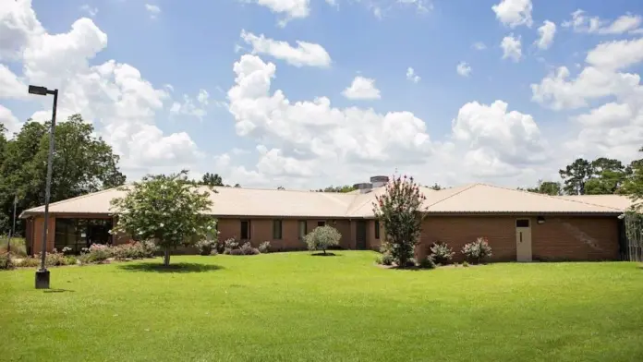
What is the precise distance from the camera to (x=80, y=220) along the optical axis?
30250mm

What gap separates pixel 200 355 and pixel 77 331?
3.00 m

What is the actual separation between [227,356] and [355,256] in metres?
24.3

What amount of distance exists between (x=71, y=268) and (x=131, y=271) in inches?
138

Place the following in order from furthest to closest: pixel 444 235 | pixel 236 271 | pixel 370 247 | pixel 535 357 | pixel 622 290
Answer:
pixel 370 247 > pixel 444 235 > pixel 236 271 > pixel 622 290 > pixel 535 357

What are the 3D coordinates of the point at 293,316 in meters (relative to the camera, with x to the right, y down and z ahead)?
(-0.62, 2.97, 11.23)

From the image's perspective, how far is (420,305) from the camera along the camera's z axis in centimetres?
1274

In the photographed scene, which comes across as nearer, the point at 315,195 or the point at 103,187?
the point at 315,195

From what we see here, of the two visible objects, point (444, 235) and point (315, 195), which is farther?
point (315, 195)

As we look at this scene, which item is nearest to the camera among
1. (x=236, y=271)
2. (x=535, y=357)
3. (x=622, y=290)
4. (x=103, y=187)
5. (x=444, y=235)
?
(x=535, y=357)

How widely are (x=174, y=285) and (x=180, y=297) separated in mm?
2810

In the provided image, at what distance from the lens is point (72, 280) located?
17812mm

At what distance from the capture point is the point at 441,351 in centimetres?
838

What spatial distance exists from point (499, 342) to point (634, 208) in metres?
18.2

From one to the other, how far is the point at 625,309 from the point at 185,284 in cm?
1255

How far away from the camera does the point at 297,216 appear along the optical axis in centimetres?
3697

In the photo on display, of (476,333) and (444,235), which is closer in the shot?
(476,333)

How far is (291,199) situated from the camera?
4131cm

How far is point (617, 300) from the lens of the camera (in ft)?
43.3

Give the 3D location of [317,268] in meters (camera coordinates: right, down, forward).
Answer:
(-0.20, 4.10, 24.03)

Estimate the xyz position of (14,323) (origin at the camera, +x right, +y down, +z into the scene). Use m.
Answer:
(-6.11, 2.84, 10.18)

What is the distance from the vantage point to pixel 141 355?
801 cm

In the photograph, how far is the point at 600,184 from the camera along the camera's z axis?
70.0 meters
